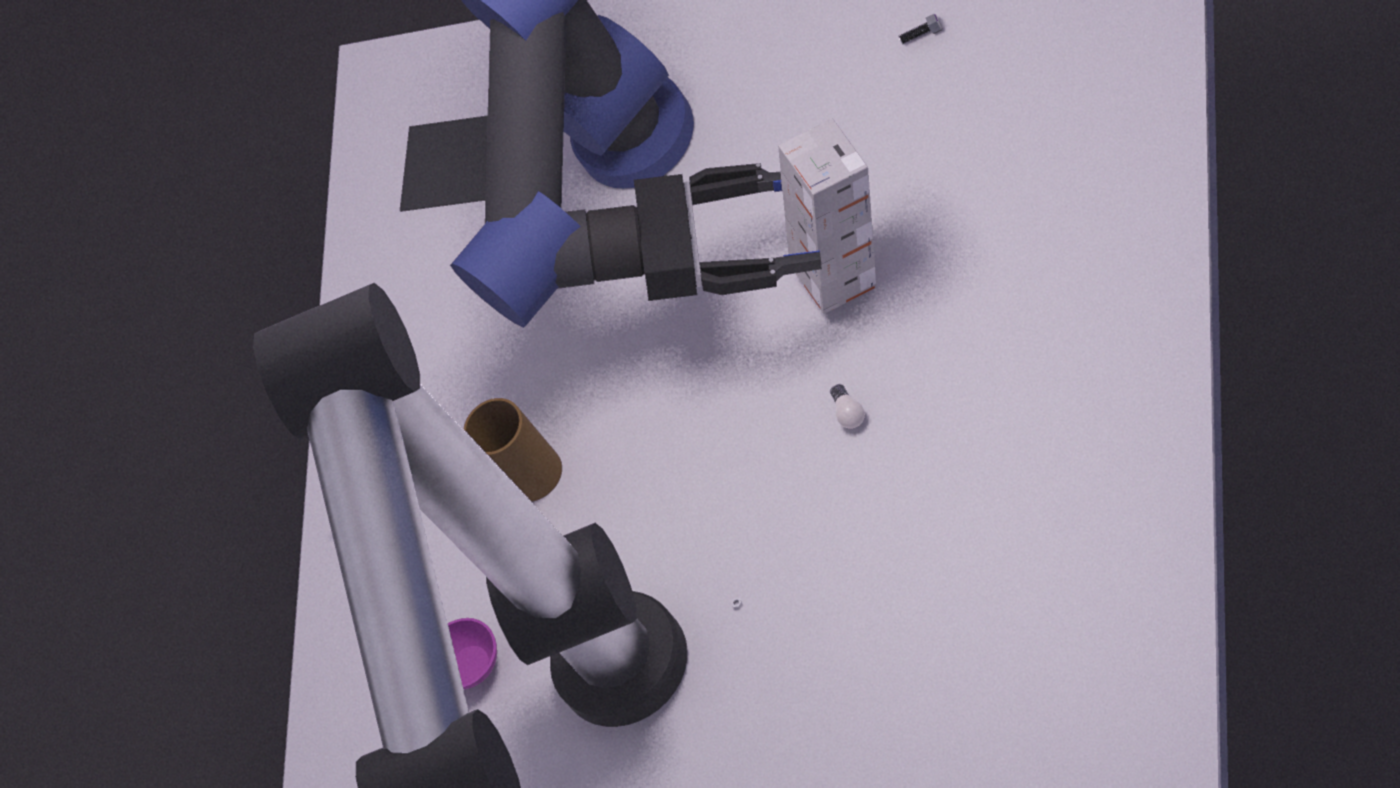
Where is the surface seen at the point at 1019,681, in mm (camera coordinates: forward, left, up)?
(5132, -315, -283)

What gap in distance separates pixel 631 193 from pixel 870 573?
0.571 meters

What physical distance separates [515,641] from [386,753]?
0.527 m

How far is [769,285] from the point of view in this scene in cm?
529.6

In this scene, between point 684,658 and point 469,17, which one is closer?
point 684,658

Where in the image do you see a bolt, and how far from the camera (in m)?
[922, 29], 5.529 m

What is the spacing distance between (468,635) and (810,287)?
1.656 feet

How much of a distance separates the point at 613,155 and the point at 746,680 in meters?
0.648

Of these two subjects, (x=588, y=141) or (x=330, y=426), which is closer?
(x=330, y=426)

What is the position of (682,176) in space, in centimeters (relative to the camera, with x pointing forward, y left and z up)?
(533.7, 1.8, 22.3)

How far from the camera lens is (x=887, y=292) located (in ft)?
17.728

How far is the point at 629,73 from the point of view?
5.483 m

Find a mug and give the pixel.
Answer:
(515, 446)

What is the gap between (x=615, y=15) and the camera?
5.704 meters

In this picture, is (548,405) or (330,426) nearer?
(330,426)

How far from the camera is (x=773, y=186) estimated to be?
17.571 ft

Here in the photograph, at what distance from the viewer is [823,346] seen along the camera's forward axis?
540.1 cm

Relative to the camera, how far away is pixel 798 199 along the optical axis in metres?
5.275

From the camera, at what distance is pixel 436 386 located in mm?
5558
